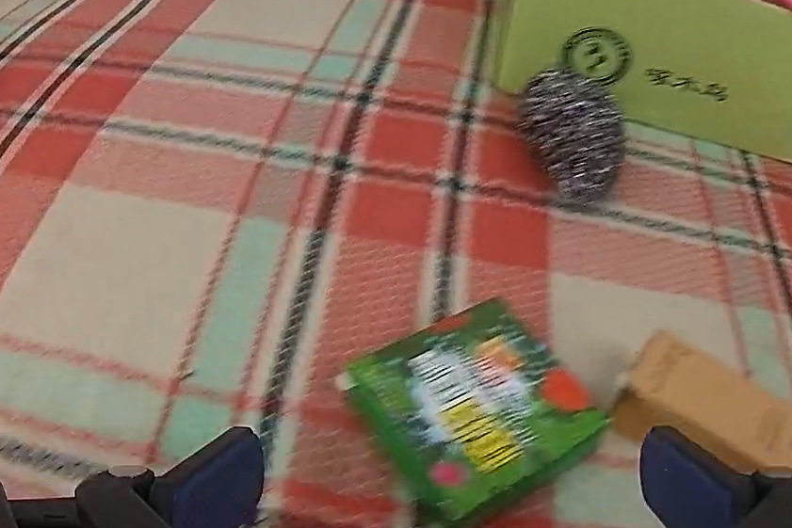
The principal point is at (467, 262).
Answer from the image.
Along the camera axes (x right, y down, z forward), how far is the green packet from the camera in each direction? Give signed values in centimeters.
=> (0.6, 4.6, 20.3)
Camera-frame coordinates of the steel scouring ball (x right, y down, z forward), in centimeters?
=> (5.1, -5.6, 29.1)
